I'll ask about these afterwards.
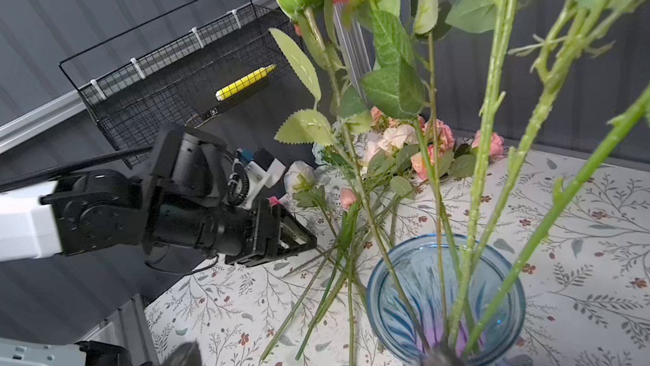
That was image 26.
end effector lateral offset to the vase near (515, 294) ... Right by 129 millimeters.
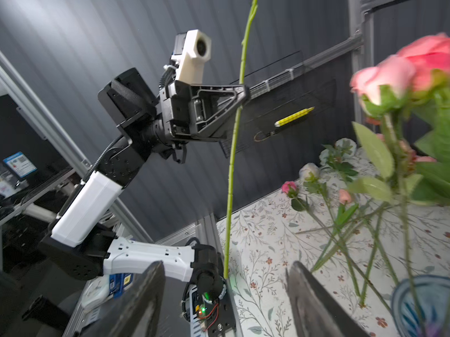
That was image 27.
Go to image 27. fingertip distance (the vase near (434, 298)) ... 287 millimeters.
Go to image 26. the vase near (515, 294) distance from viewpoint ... 205 millimeters.
